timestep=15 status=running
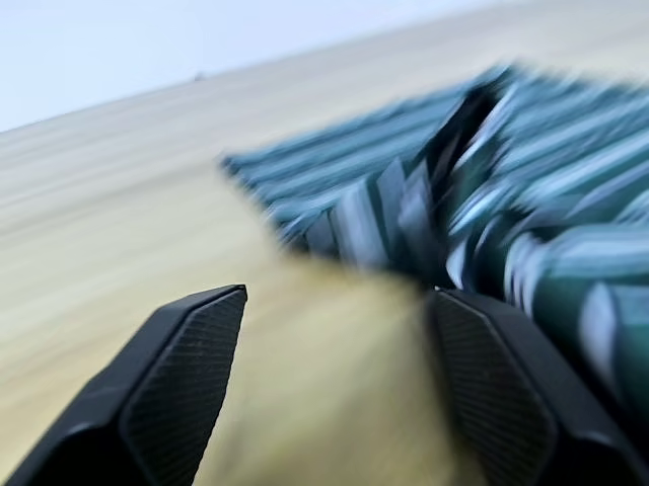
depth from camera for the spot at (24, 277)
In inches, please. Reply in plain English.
Estimated at 7.3 inches.
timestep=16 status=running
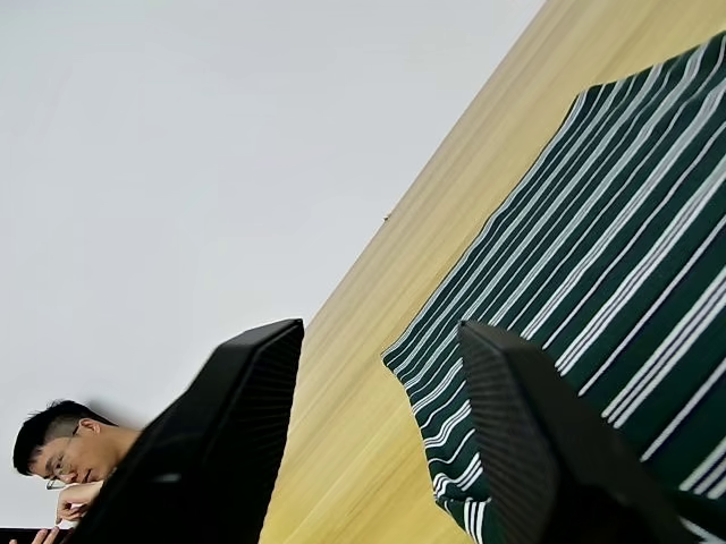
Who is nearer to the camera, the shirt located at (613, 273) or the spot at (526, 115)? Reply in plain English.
The shirt located at (613, 273).
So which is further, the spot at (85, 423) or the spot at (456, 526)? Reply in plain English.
The spot at (85, 423) is the farther one.
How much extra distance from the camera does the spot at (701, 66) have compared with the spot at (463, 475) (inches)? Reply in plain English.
I'd say 1.2 inches.
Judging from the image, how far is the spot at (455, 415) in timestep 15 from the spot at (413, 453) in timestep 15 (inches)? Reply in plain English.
It comes to 0.7 inches.
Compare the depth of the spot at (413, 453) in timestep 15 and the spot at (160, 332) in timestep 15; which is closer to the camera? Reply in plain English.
the spot at (160, 332) in timestep 15
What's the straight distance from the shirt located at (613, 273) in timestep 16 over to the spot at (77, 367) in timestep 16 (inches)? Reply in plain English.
Just about 44.4 inches.
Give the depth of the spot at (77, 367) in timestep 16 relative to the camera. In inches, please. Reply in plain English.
Depth: 34.3 inches.
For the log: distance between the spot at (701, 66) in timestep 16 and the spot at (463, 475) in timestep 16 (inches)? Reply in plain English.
approx 11.9 inches
